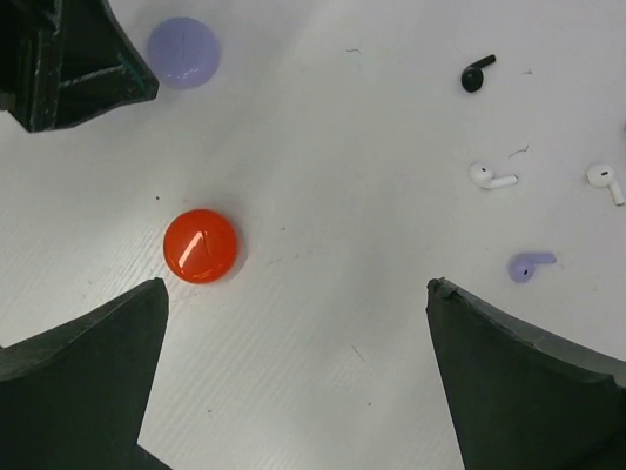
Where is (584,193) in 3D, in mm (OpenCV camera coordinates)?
(187, -29, 318)

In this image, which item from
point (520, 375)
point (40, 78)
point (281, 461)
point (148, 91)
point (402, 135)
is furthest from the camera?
point (402, 135)

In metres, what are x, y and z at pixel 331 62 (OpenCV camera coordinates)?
(0.013, -0.122, 0.326)

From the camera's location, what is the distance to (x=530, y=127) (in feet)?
1.058

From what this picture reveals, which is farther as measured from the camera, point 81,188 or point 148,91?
point 81,188

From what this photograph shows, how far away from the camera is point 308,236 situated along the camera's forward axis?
1.024 feet

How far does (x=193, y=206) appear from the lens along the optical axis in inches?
12.34

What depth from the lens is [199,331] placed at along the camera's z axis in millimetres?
305

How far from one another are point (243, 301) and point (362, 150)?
0.131 metres

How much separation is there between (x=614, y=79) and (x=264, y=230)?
0.269 m

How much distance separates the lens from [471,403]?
112 mm

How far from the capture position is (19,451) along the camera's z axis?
7.0 centimetres

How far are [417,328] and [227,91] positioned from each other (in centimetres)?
21.0

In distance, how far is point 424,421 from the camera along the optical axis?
0.300 m

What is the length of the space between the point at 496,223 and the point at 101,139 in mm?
280

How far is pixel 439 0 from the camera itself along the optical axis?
332 millimetres

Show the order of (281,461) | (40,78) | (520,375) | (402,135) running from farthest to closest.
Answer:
(402,135) > (281,461) > (40,78) > (520,375)

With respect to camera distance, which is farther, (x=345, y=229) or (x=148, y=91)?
(x=345, y=229)

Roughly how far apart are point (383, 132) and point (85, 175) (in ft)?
0.691

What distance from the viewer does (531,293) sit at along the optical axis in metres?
0.310

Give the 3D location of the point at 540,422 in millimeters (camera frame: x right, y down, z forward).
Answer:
(40, 33, 81)

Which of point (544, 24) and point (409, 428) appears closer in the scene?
point (409, 428)

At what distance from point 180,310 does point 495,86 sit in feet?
0.881
